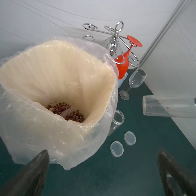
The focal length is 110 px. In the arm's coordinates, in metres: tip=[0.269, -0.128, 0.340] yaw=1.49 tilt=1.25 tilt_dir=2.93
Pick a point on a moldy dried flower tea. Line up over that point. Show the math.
Moldy dried flower tea: pixel (75, 116)
Going straight down, the gripper lands at: (62, 190)
Error right in the picture ≈ -0.004 m
Error up in the picture ≈ 0.216 m
Picture right, in the arm's axes = (cos(yaw), sin(yaw)) = (cos(1.49), sin(1.49)) = (0.081, 0.997)
Picture up, in the arm's axes = (-sin(yaw), cos(yaw)) = (-0.997, 0.081)
Move = error right × picture right + error up × picture up = -0.004 × (0.081, 0.997) + 0.216 × (-0.997, 0.081) = (-0.216, 0.014) m
Target = tip + move = (0.269, -0.128) + (-0.216, 0.014) = (0.053, -0.114) m
Length of the move = √((-0.216)² + 0.014²) = 0.216 m
Lined up before moving (within 0.02 m)? 0.216 ≥ 0.02, so no
